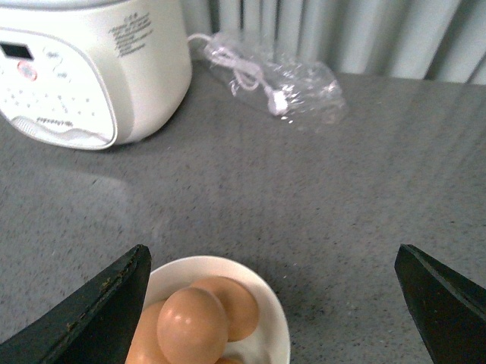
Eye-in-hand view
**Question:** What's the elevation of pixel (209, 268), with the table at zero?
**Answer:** 1.7 in

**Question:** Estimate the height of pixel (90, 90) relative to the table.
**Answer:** 4.0 in

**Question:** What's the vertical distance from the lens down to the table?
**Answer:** 10.1 in

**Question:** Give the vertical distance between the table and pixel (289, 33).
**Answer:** 2.3 in

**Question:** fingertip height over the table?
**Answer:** 6.6 in

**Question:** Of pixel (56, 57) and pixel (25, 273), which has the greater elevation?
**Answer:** pixel (56, 57)

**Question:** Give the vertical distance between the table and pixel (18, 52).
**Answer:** 5.2 in

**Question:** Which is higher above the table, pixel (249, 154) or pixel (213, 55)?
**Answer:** pixel (213, 55)

